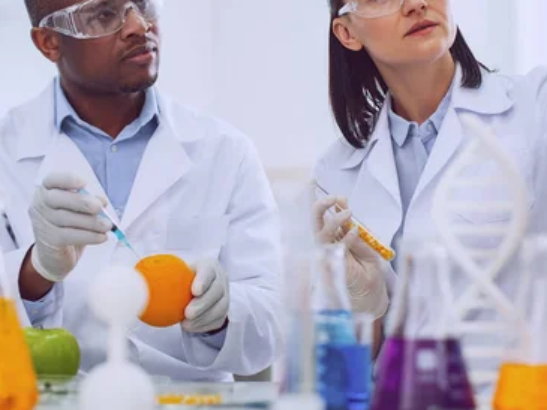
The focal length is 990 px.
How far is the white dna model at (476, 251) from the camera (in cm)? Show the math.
Edge pixels: (504, 149), (469, 378)
Actual size ~ 20.0 cm
Size in the image = sqrt((504 - 469)**2 + (378 - 149)**2) = 232 px
Depth = focal length * actual size / size in the image = 990 * 20.0 / 232 = 85.3 cm
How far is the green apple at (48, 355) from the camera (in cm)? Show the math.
Edge pixels: (29, 352), (80, 352)
Actual size ~ 5.9 cm
Size in the image = 80 - 29 = 51 px
Depth = focal length * actual size / size in the image = 990 * 5.9 / 51 = 114.5 cm
